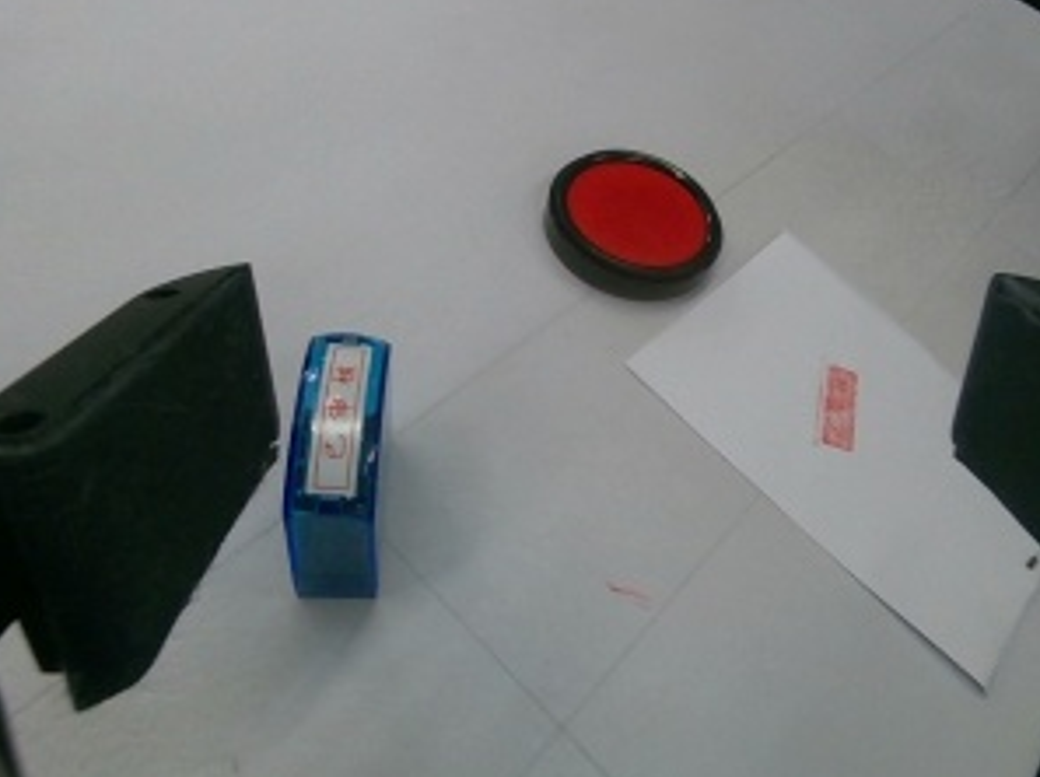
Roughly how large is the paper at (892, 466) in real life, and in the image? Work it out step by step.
Actual span ≈ 14.8 cm
Edge pixels: (708, 296), (1030, 592)
Span in pixels = √((1030 - 708)² + (592 - 296)²) = 437 px
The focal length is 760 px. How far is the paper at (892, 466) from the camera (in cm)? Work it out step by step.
Depth = focal length · actual span / span in pixels = 760 · 14.8 / 437 = 25.7 cm
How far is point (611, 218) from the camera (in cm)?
28.7
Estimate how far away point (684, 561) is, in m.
0.228
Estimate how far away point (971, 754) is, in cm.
21.5
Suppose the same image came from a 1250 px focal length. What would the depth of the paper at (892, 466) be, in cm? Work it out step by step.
Depth = focal length · actual span / span in pixels = 1250 · 14.8 / 437 = 42.3 cm
